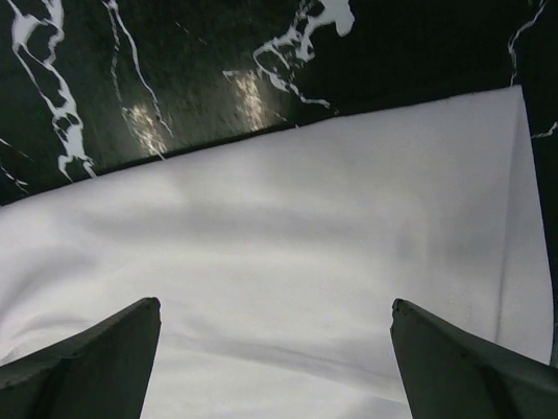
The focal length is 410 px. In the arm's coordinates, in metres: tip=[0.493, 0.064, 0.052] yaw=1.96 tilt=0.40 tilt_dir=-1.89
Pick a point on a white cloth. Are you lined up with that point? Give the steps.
White cloth: pixel (276, 245)
Where the gripper would land: (301, 248)
Offset right in the image ≈ -0.012 m
Offset up in the image ≈ 0.000 m
Image right, in the arm's axes = (cos(yaw), sin(yaw)) = (cos(1.96), sin(1.96)) = (-0.379, 0.925)
Image up, in the arm's axes = (-sin(yaw), cos(yaw)) = (-0.925, -0.379)
Move = offset right × image right + offset up × image up = -0.012 × (-0.379, 0.925) + 0.000 × (-0.925, -0.379) = (0.005, -0.011) m
New position = tip + move = (0.493, 0.064) + (0.005, -0.011) = (0.498, 0.053) m
Distance to move = √(0.005² + (-0.011)²) = 0.012 m
Lined up (within 0.02 m)? 0.012 < 0.02, so yes
